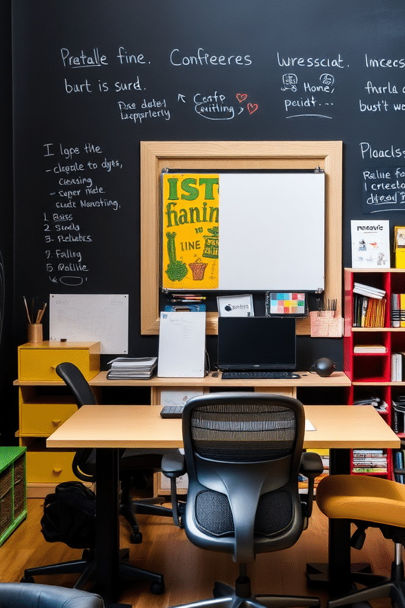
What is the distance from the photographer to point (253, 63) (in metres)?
5.16

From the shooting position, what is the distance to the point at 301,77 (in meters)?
5.15

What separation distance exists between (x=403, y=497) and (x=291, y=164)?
2.51 metres

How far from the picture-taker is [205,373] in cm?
494

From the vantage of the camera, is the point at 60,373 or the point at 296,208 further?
the point at 296,208

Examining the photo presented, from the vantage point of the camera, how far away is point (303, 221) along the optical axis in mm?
5112

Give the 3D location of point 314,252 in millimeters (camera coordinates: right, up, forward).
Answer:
(724, 331, 5125)

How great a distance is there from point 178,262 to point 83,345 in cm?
82

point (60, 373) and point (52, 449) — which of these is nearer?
point (60, 373)

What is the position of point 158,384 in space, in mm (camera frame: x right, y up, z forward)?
(-258, -468, 4689)

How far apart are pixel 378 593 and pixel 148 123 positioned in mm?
3265

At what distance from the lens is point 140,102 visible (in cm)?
521

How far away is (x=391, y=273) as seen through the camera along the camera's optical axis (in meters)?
5.02

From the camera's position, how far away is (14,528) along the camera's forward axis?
4.34 m

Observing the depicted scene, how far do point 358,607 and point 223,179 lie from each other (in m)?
2.81

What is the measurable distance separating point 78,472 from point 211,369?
1568 mm

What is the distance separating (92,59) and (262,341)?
7.09 ft

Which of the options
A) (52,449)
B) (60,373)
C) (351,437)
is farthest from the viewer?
(52,449)

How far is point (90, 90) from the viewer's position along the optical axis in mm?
5224

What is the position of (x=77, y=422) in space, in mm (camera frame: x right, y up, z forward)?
(-551, -524, 3553)

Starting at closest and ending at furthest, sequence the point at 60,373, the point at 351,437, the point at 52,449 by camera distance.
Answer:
the point at 351,437
the point at 60,373
the point at 52,449

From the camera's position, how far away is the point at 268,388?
15.6ft
